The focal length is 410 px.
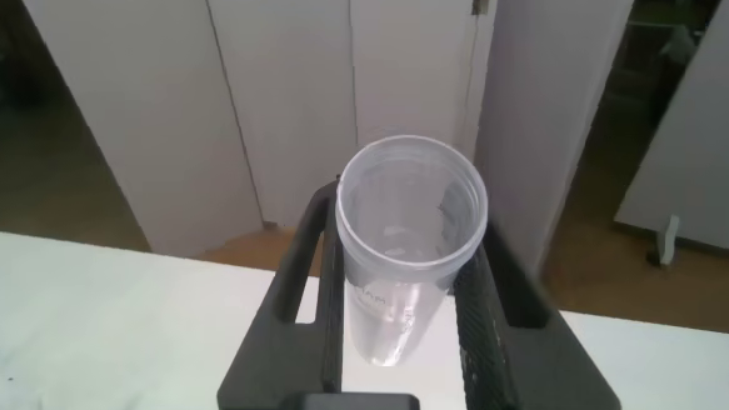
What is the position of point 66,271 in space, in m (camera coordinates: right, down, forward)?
(-0.352, 0.079, 0.472)

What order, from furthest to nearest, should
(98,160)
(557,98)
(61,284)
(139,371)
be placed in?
(98,160) > (557,98) > (61,284) > (139,371)

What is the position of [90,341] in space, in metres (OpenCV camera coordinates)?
(-0.273, 0.136, 0.396)

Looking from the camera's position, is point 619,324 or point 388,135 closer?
point 619,324

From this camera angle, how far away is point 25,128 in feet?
8.078

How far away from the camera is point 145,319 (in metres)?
0.414

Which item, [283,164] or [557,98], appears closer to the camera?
[557,98]

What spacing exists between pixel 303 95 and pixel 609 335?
3.300 feet

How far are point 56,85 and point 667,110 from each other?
11.819 ft

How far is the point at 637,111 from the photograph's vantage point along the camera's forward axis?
2.084 metres

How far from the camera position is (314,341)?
73 mm

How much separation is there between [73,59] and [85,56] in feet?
0.094

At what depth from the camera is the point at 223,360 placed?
37.5cm

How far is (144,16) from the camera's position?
3.419 feet

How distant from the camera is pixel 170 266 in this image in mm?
469

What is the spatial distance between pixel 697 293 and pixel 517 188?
2.332ft

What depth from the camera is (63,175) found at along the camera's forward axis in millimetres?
2059

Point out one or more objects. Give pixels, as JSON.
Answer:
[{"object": "clear test tube", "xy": [410, 224]}]
